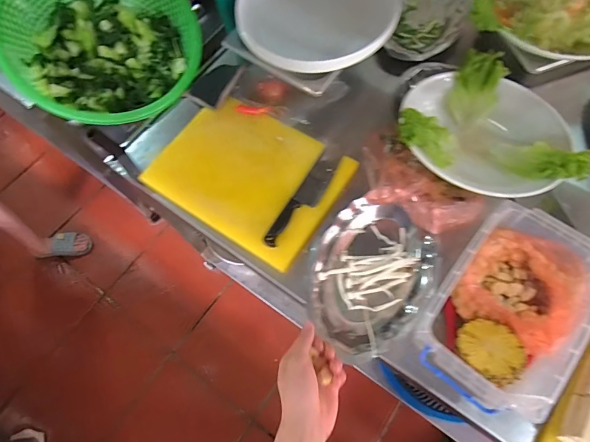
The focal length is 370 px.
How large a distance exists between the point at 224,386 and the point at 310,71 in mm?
1385

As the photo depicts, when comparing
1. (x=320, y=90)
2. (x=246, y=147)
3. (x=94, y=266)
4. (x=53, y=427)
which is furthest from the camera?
(x=94, y=266)

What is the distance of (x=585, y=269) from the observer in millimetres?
612

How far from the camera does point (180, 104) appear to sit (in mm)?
950

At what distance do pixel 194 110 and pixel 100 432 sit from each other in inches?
51.65

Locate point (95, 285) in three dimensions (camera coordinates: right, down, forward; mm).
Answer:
(-850, 275, 1610)

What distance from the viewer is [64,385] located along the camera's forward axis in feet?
4.91

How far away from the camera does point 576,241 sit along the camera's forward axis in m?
0.62

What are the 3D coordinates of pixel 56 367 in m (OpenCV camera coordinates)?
(-0.945, 0.580, 1.505)

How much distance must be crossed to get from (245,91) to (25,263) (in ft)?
4.40

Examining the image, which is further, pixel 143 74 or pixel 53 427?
pixel 53 427

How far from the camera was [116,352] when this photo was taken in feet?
5.12

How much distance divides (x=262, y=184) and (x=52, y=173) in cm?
141.6

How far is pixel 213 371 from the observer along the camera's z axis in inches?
64.01

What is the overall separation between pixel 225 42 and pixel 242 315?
113.4 centimetres

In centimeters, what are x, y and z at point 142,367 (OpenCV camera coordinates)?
(-62.8, 60.2, 155.6)

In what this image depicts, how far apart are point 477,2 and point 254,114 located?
0.54 metres

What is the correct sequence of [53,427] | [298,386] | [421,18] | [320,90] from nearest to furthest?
1. [298,386]
2. [320,90]
3. [421,18]
4. [53,427]

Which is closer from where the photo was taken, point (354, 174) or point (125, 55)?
point (354, 174)

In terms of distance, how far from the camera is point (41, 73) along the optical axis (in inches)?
37.75

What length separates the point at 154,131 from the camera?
93.4 cm

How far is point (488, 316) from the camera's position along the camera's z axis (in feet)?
2.16

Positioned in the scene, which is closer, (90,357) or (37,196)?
(90,357)
